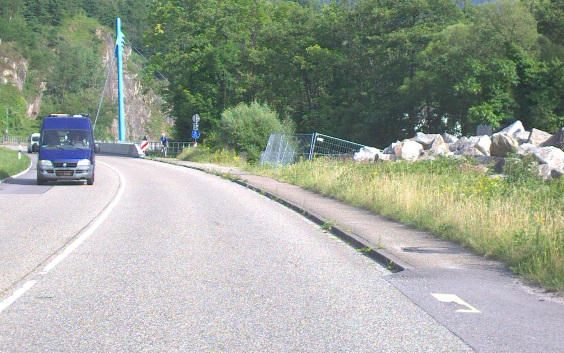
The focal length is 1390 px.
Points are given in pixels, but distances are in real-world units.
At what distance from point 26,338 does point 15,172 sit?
4246cm

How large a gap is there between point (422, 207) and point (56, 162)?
25.5m

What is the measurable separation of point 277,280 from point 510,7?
199ft

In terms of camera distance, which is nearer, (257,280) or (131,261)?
(257,280)

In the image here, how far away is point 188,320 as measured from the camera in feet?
40.5

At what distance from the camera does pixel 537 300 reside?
561 inches

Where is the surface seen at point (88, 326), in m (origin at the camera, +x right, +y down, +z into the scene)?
(-1.65, 1.27, 11.83)

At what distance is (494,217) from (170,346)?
975 centimetres

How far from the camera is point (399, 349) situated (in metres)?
10.5

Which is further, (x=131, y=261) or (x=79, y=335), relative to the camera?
(x=131, y=261)

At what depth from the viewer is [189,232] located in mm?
23958

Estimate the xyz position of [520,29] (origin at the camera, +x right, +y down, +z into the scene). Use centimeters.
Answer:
(1249, -763, 7309)

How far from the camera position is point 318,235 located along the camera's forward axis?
2338 centimetres

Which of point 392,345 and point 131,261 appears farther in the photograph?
point 131,261

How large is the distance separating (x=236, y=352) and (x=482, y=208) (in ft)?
35.3

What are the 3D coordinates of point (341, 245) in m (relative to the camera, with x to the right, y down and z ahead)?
(0.89, 1.04, 21.10)

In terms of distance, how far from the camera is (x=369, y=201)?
31.6 meters

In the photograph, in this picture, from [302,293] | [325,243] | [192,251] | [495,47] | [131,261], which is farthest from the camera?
[495,47]

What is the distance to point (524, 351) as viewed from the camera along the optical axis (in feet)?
35.1

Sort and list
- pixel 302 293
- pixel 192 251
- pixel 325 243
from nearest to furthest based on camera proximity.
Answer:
1. pixel 302 293
2. pixel 192 251
3. pixel 325 243

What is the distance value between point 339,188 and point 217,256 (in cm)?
1785

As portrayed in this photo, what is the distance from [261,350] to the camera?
1051cm

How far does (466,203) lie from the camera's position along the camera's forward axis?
22789 millimetres
